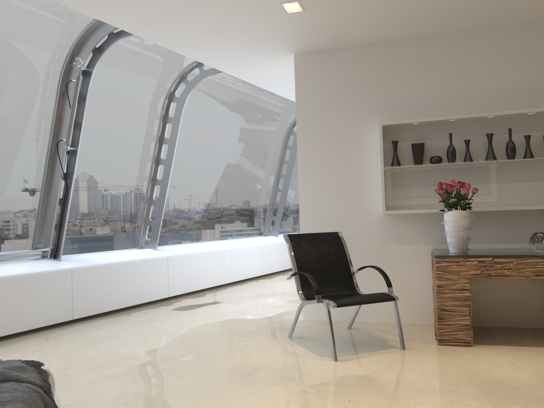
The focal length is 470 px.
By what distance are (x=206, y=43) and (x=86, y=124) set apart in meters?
1.86

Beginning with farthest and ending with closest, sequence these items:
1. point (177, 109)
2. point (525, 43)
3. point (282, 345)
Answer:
point (177, 109) > point (525, 43) > point (282, 345)

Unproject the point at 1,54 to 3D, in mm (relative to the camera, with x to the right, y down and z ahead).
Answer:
(-2627, -1449, 4582)

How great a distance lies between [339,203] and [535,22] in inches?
99.7

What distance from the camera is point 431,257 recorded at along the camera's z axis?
4521 mm

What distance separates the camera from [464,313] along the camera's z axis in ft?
12.8

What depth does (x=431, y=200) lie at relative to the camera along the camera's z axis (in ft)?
14.9

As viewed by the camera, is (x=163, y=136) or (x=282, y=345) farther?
(x=163, y=136)

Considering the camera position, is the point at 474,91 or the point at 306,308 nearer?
the point at 474,91

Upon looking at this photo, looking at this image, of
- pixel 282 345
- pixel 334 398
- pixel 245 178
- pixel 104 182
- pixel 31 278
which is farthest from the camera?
pixel 245 178

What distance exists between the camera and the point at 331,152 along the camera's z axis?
5024 mm

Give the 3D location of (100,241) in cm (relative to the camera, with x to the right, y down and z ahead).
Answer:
(-225, 50, 620)

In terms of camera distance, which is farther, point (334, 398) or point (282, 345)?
point (282, 345)

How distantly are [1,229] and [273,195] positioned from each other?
218 inches

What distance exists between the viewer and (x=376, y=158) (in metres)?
4.88

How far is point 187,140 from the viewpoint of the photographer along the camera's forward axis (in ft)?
23.4

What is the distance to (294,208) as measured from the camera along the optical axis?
10714 mm

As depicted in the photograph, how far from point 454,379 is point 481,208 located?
1856 mm

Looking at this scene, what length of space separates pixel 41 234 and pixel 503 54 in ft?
17.2

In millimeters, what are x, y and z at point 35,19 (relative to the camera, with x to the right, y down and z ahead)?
(-2298, -1787, 4574)

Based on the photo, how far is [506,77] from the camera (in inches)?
178

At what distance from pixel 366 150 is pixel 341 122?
40cm

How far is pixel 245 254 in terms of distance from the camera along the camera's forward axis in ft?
27.1
